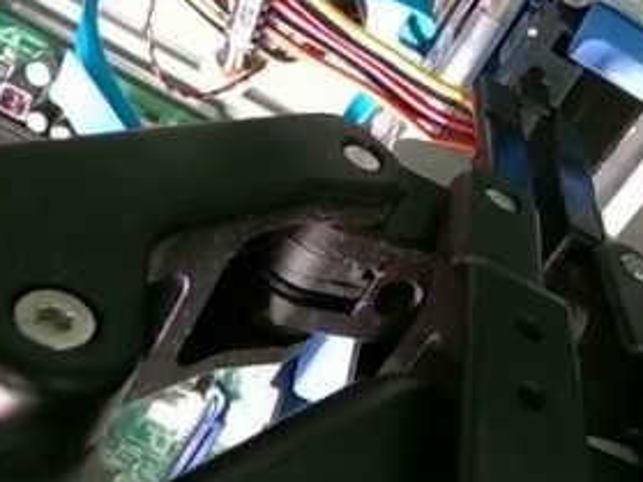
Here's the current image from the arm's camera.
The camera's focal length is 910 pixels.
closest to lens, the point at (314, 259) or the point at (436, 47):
the point at (314, 259)
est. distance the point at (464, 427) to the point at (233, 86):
25 centimetres
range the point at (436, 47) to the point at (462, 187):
10 centimetres
